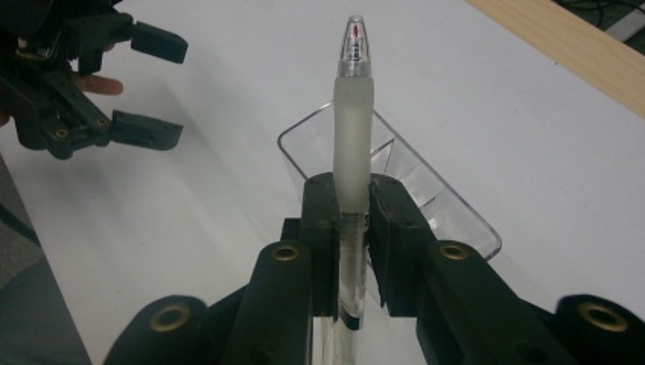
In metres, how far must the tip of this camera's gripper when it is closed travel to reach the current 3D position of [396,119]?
0.225

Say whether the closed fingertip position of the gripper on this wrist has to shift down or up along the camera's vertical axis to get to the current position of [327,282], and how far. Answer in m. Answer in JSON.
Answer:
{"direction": "down", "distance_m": 0.017}

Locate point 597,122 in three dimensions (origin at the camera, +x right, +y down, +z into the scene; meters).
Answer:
(0.252, -0.055, 0.301)

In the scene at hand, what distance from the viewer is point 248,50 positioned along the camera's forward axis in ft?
1.202

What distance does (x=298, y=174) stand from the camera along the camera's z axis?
19.7 centimetres

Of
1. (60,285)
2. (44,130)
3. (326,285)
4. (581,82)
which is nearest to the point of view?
(326,285)

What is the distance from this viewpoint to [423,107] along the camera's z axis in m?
0.321

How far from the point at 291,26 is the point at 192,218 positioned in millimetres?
239

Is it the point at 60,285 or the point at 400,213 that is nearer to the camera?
the point at 400,213

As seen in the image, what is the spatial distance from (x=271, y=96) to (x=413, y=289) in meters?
0.294

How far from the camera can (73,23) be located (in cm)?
22.4

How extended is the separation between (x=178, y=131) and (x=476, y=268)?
0.214 metres

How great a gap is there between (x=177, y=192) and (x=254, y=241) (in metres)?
0.090

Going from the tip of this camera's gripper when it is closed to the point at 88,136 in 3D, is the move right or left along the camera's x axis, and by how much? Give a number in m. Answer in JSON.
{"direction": "left", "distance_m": 0.154}

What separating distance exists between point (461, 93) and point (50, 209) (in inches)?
16.04

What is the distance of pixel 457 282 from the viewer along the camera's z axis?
62 mm

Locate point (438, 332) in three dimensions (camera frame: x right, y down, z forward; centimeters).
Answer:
(2.3, 3.0, 6.5)

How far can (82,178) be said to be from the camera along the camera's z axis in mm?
317

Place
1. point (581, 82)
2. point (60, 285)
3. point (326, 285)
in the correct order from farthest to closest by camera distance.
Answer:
point (581, 82)
point (60, 285)
point (326, 285)

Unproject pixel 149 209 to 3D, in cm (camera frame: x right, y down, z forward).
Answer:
(-15.7, 2.5, 30.0)

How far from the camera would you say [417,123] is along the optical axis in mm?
315

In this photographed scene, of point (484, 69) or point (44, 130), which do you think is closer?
point (44, 130)

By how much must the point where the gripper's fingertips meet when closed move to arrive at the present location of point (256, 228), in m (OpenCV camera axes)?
(-0.066, 0.034, 0.174)

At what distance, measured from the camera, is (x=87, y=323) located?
26.5 cm

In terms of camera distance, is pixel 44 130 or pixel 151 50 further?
pixel 151 50

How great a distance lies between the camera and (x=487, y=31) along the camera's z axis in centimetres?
35.3

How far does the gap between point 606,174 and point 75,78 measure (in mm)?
444
